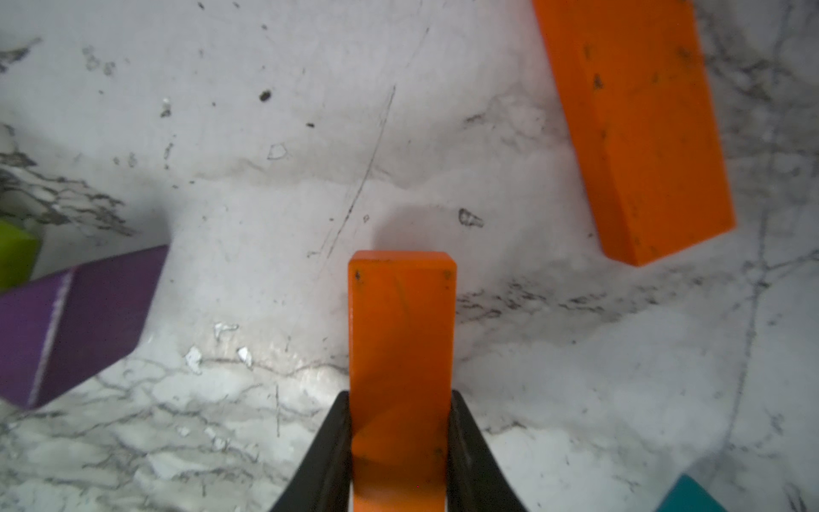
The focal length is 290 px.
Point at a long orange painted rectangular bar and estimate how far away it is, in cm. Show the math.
Pixel: (402, 285)
Edges: (350, 381), (451, 381)
Apparent size = 451 − 350 = 101 px
True size ≈ 2.8 cm
Distance = focal length × true size ÷ apparent size = 290 × 2.8 ÷ 101 = 8.0 cm
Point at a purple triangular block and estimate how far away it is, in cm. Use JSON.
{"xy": [72, 318], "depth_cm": 7.2}
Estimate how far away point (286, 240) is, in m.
0.094
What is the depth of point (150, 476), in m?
0.110
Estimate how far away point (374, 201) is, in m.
0.092
